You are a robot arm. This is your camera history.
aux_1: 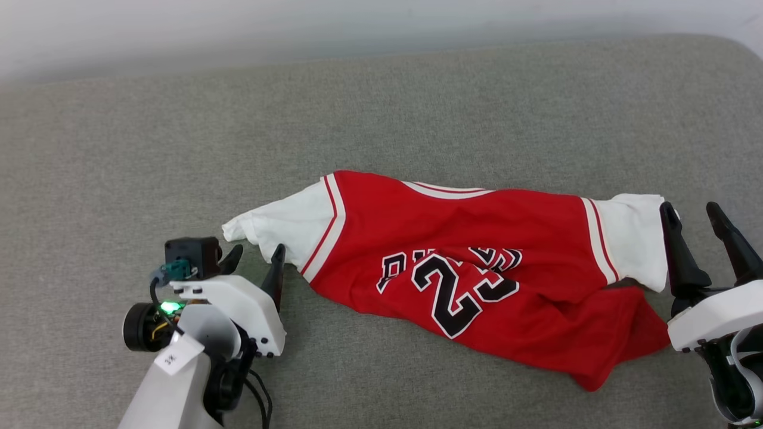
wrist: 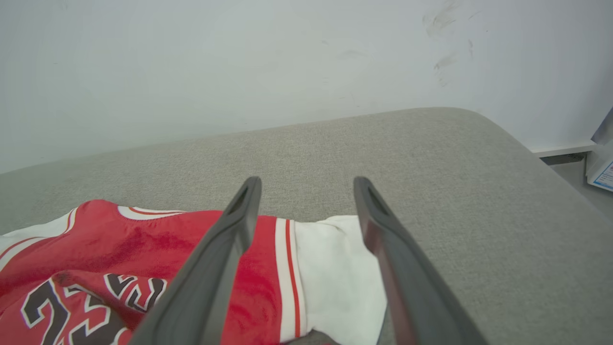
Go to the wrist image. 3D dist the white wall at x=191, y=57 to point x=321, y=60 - 27.9 cm
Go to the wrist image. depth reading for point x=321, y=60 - 50.6 cm
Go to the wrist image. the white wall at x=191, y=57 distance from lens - 49.5 cm
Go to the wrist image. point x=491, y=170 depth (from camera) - 27.9 cm
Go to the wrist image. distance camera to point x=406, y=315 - 6.0 cm
